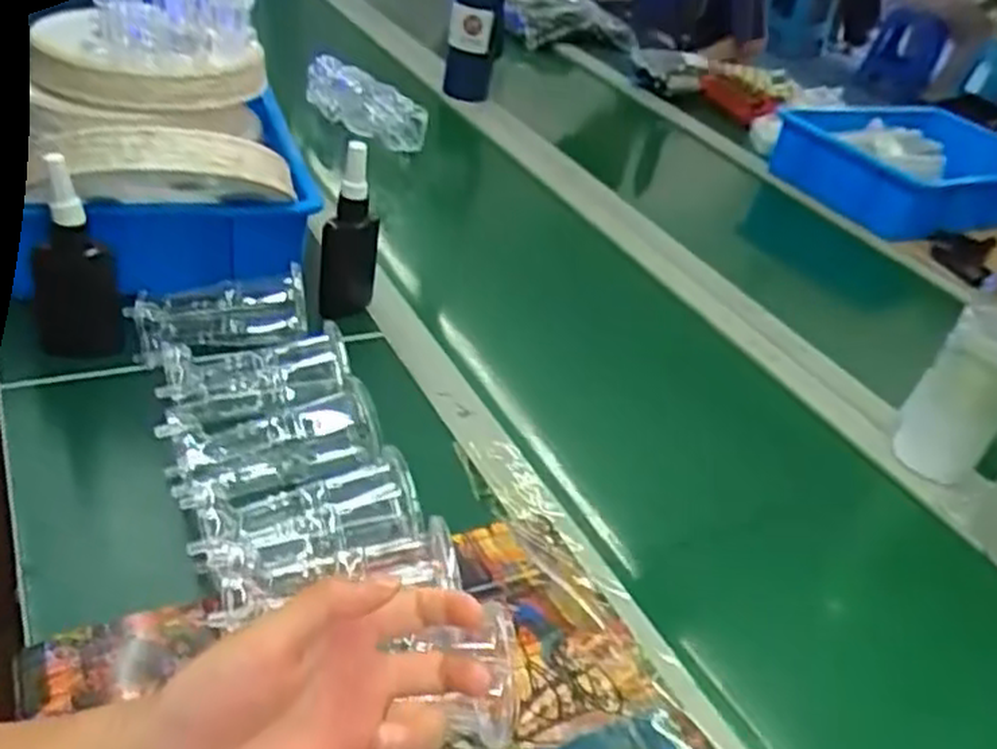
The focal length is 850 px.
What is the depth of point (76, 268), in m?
0.609
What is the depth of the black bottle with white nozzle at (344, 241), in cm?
72.5
